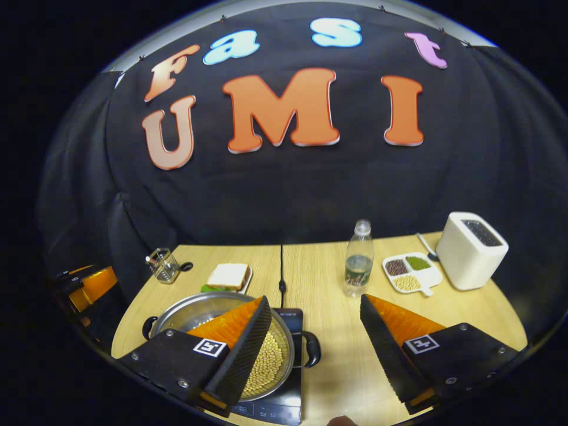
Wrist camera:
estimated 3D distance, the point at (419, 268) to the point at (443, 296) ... 13 cm.
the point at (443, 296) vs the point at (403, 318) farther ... The point at (443, 296).
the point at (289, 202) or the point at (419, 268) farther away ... The point at (289, 202).
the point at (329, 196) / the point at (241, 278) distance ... 42 cm.
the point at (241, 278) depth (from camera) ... 46 cm.
